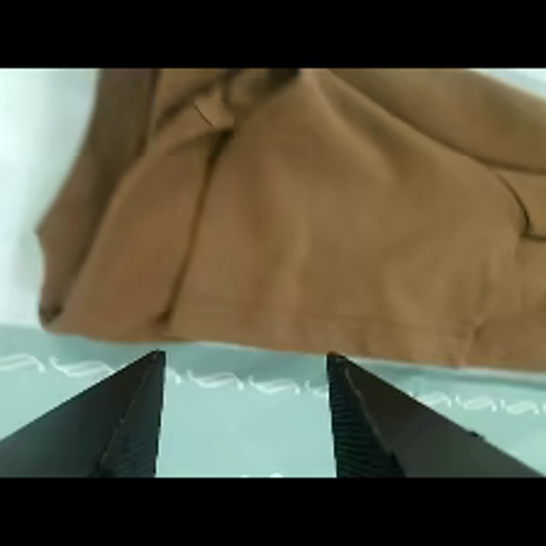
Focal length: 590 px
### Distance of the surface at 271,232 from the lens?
12.3 inches

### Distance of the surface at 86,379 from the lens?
11.6 inches

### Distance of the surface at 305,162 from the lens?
12.5 inches

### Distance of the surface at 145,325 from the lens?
11.6 inches

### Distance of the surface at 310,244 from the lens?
12.7 inches

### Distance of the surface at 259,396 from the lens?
12.8 inches

